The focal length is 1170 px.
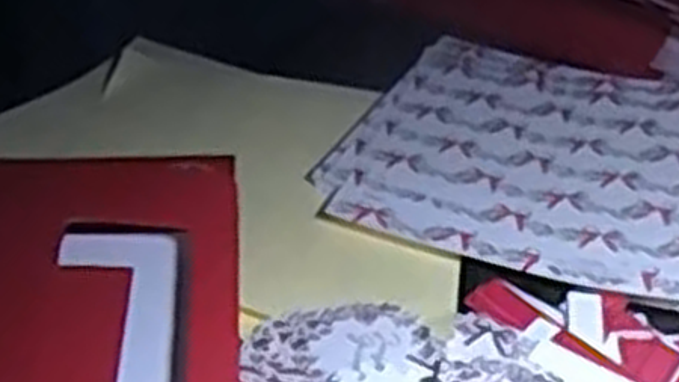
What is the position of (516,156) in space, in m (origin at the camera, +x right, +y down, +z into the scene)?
(0.095, -0.019, 0.649)

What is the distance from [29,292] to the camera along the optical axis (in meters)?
0.483

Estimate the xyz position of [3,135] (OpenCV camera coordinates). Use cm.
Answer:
(-18.0, -3.0, 61.2)

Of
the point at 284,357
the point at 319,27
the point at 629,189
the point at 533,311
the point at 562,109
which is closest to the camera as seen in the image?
the point at 284,357

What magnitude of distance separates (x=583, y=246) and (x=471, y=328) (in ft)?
0.266

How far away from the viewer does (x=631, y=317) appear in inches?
21.76

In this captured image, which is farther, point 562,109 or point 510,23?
point 510,23

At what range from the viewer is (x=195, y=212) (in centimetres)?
53.9

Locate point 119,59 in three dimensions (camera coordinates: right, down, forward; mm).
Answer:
(-135, -81, 712)

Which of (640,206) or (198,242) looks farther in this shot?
(640,206)

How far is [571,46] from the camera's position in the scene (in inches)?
37.44

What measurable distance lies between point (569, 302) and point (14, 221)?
0.259 metres

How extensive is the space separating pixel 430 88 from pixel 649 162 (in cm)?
13.2

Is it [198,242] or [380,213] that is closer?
[198,242]

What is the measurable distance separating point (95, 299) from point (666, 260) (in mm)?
270

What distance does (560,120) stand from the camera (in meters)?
0.676

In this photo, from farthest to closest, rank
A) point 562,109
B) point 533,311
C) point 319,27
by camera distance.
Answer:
point 319,27 → point 562,109 → point 533,311

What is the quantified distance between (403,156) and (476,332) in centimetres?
13.5

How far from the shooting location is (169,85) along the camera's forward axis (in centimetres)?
69.5

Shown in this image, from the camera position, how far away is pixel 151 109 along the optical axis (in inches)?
26.41

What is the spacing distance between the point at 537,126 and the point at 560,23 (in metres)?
0.295

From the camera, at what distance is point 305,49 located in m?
0.868

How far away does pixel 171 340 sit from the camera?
48.5 centimetres
